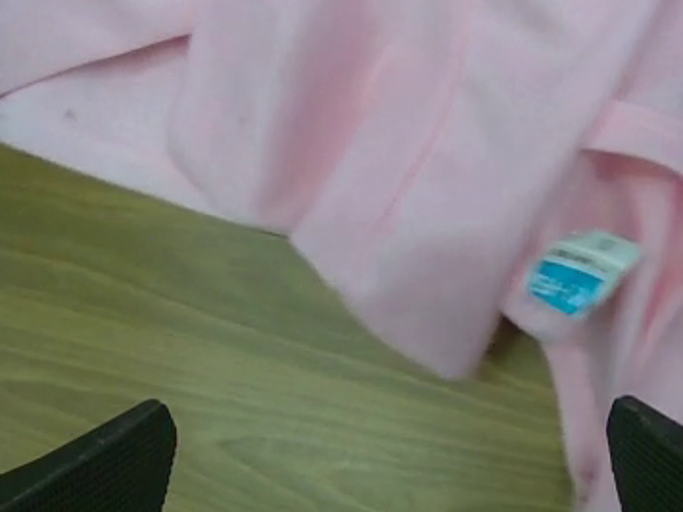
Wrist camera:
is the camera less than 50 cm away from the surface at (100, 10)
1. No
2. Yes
2
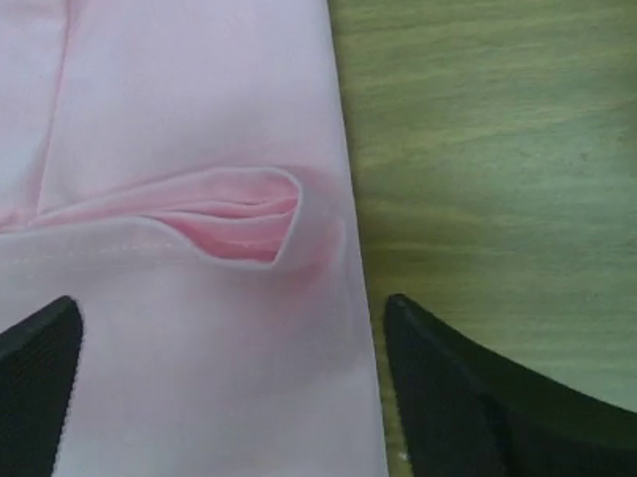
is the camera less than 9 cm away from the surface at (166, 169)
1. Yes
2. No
2
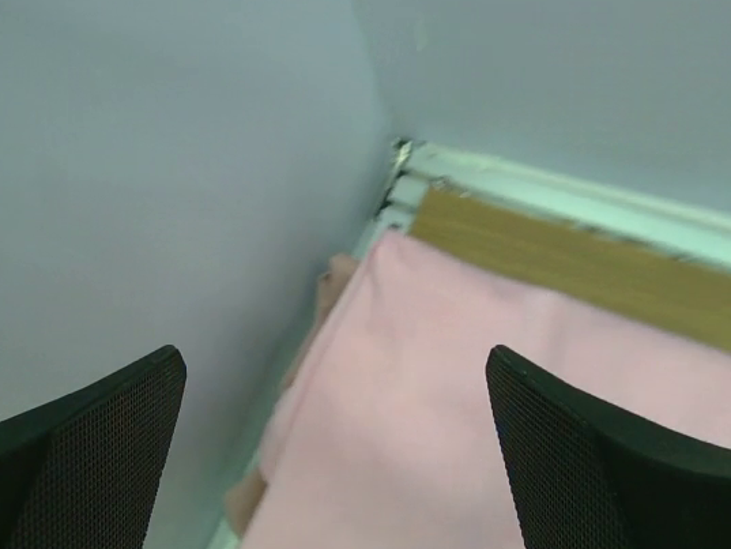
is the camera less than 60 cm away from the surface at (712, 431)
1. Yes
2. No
1
